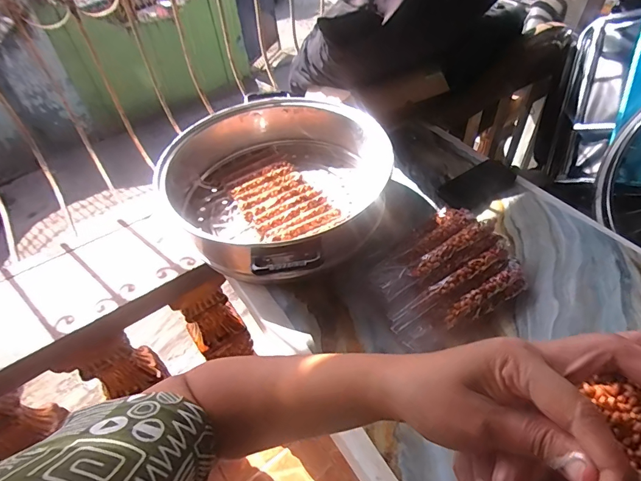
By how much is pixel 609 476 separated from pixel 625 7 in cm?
136.6

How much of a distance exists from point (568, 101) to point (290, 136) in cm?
74.0

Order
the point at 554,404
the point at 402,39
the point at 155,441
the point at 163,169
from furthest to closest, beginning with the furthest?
the point at 402,39
the point at 163,169
the point at 155,441
the point at 554,404

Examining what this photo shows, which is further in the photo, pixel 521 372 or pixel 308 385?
pixel 308 385

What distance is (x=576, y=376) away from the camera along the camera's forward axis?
0.19 metres

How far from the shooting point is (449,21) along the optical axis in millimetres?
773

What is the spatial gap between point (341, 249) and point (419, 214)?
0.21 meters

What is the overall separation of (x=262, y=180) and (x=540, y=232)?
0.54m

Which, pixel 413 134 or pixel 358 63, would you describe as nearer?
pixel 358 63

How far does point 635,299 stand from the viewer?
580mm

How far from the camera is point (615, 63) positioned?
3.052ft

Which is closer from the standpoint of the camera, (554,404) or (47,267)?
(554,404)

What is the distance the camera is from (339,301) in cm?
61.7

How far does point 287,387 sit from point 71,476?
5.16 inches

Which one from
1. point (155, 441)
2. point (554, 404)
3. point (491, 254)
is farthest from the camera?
point (491, 254)

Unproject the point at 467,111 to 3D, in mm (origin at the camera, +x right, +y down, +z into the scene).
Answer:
(379, -331, 981)

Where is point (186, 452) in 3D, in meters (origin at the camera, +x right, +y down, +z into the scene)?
(-0.093, 0.148, 0.281)

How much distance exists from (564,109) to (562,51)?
0.495 ft

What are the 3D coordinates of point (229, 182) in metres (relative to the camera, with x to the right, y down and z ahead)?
(-0.180, -0.115, 0.798)

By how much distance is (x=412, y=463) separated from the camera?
0.46 metres

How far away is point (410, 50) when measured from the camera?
80.6 centimetres

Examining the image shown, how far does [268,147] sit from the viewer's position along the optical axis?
0.88 m

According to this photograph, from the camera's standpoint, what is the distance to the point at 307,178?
2.646 feet
